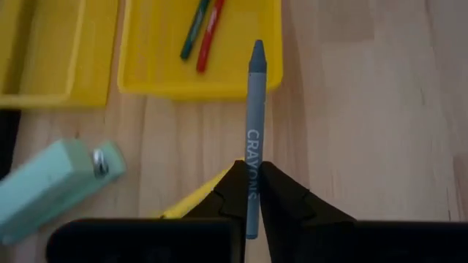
How far are the fingers' ends from the pale green stapler at (50, 182)?
[a] 76 millimetres [b] 147 millimetres [c] 287 millimetres [d] 39 millimetres
=> [b]
What's the depth to the bin at (197, 86)?
[a] 112 millimetres [b] 223 millimetres [c] 158 millimetres
=> [c]
The bin at (197, 86), left or right of the fingertips, and how much?
[a] right by 35 millimetres [b] left by 35 millimetres
=> [b]
With a tolerance of 10 millimetres, is the gripper pointed at the grey-blue crayon at (254, 125)?
[a] No [b] Yes
=> [a]
To aim straight at the bin at (197, 86), how far up or down in the gripper frame should the gripper travel?
[a] down by 31 millimetres [b] up by 31 millimetres
=> [b]
